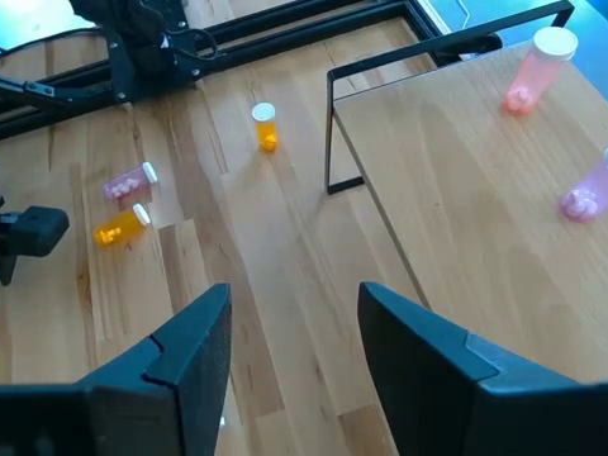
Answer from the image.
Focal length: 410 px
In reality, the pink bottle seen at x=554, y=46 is 2.6 centimetres wide.
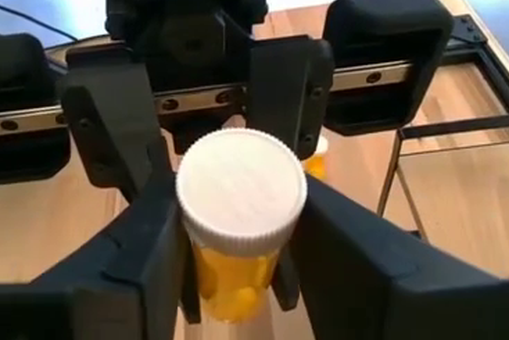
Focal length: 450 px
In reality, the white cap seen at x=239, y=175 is 2.5 centimetres wide.
